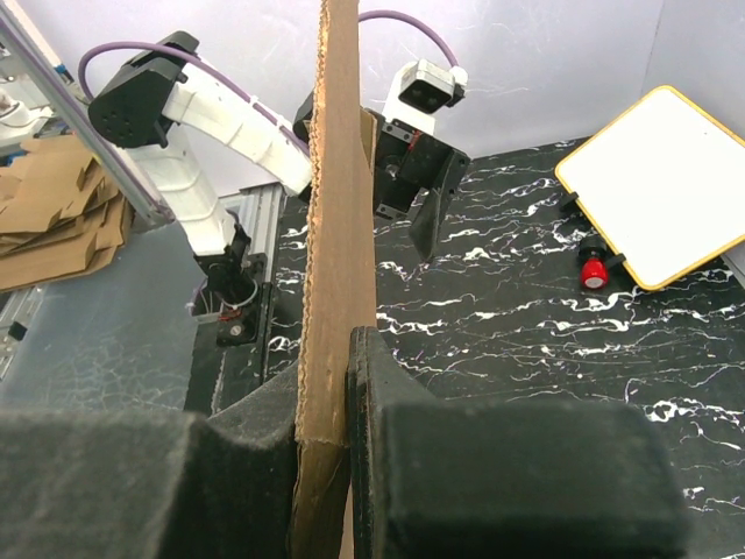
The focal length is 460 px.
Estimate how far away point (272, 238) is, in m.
0.902
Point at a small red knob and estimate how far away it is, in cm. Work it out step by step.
Location: (594, 270)
Edge pixels: (594, 257), (594, 289)
Span in pixels = 289 − 257 = 32 px
True span ≈ 4.6 cm
Distance from the camera = focal length × true span ÷ span in pixels = 460 × 4.6 ÷ 32 = 66.1 cm
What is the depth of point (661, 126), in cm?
70.4
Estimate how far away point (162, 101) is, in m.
0.472
